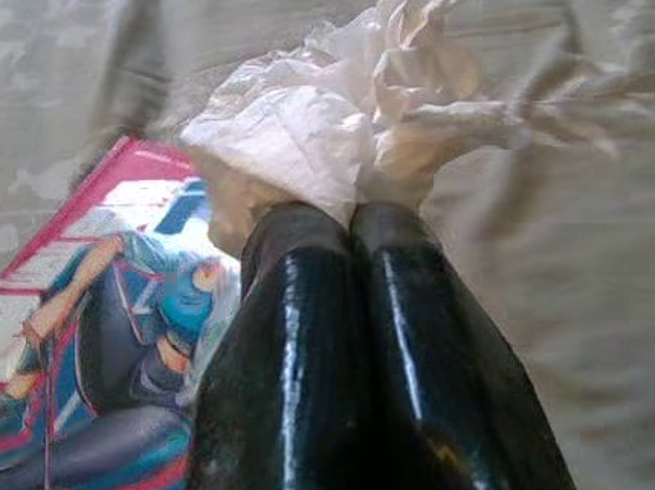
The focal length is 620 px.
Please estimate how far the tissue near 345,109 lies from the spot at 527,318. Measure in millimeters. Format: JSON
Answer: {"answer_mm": 168}
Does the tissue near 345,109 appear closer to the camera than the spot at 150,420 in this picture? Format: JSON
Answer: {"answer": true}
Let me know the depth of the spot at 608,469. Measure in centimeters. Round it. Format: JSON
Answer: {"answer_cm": 21}
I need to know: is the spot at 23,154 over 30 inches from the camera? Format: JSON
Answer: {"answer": false}
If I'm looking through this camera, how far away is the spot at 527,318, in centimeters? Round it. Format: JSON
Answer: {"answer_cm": 25}
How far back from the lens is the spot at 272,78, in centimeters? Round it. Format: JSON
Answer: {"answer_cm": 13}
